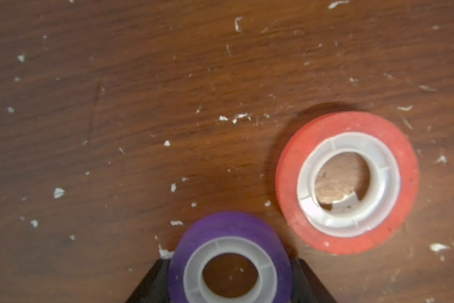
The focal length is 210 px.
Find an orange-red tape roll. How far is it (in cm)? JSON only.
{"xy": [334, 124], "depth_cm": 7.9}
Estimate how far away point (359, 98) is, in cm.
8.4
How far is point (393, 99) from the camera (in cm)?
8.4
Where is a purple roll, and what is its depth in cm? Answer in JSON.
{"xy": [226, 232], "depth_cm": 7.9}
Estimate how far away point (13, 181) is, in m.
0.088
